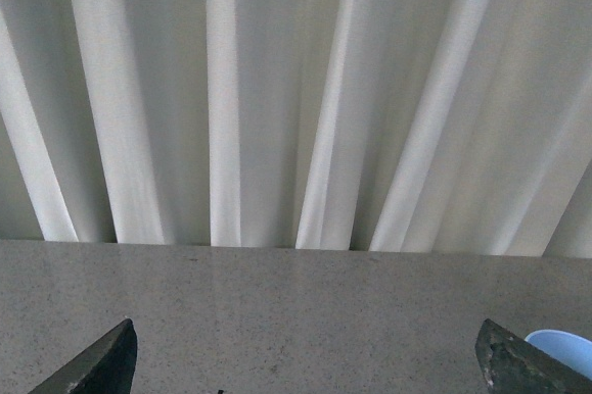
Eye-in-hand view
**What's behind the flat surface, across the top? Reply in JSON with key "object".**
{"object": "curtain"}

**How far from the tips of my gripper is the point seen at (563, 350)?**
35.6 cm

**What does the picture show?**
A bare, speckled grey surface stands in front of pale pleated curtains, with dark gripper fingers at the bottom corners and part of a light blue round object at the right edge.

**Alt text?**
Gripper's view of a mostly empty grey tabletop with a pale curtain behind it.

